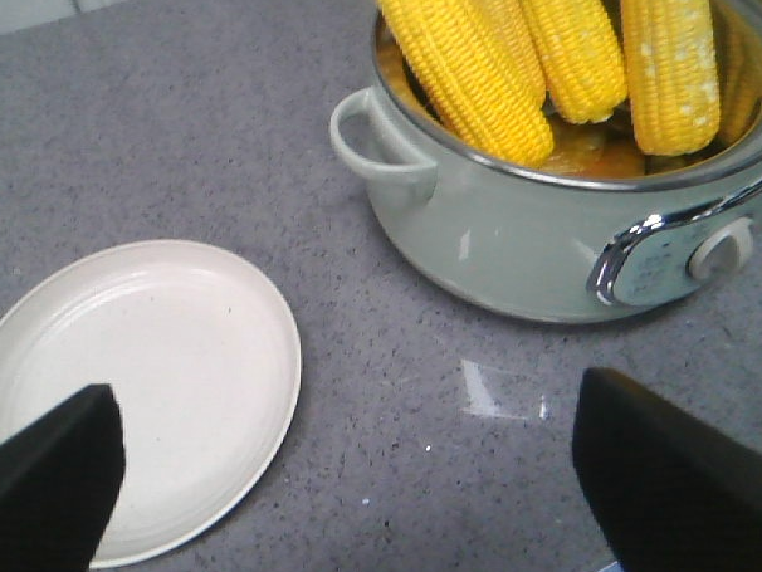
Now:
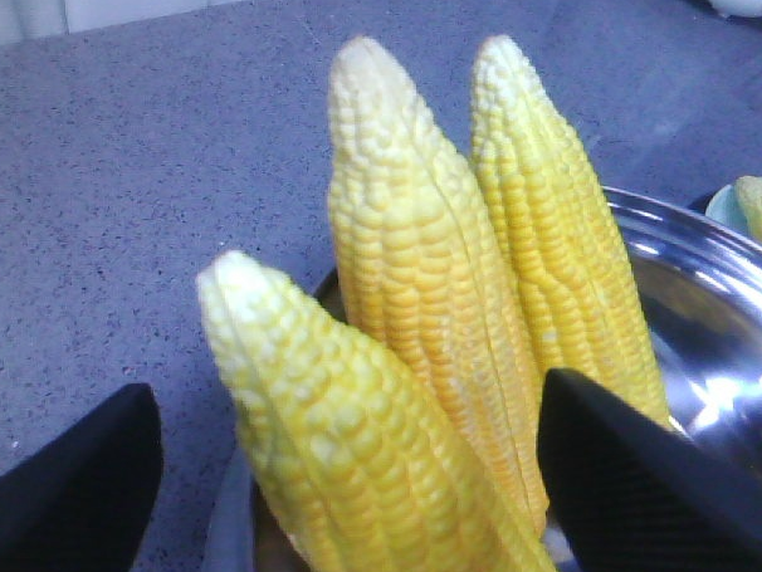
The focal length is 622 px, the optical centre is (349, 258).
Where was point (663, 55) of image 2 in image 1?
out of view
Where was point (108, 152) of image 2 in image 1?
[321, 11]
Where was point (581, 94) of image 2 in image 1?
out of view
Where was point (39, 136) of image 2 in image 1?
[283, 6]
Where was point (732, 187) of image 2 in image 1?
out of view
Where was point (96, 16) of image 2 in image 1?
out of view
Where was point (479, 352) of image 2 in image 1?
out of view
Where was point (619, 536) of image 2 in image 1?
on the gripper
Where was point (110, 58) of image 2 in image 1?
out of view
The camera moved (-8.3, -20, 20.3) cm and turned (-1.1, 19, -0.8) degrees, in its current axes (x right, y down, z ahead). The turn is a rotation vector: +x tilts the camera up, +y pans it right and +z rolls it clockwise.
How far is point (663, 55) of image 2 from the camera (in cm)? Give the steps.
Match in image 1: out of view, so can't triangulate
Depth ≈ 61.8 cm
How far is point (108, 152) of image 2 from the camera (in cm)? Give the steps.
Match in image 1: (321, 11)
Lens distortion: small
Without the rotation = (321, 11) rotated by (1.1, -19, 0.8) degrees = (106, -24)
Disparity in y = -24 - 152 = -176 px
Pixels from centre = -24 - 258 = -282 px
Depth = (focal length × move down - pixels from centre × move ahead) / disparity = (622 × (-20) - (-282) × 20.3) / (-176) = (-12440 - (-5724.6)) / (-176) = -6715.4 / (-176) = 38.2 cm
